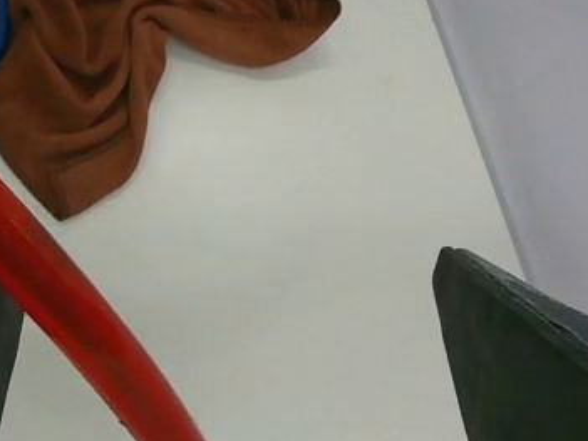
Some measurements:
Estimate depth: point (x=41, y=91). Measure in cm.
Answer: 44.0
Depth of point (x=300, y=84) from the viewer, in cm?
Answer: 58.3
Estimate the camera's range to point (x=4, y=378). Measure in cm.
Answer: 13.3
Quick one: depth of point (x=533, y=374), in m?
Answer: 0.105
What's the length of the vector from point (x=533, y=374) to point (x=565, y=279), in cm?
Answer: 60.9
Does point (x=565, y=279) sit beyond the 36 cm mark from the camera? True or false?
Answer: True.
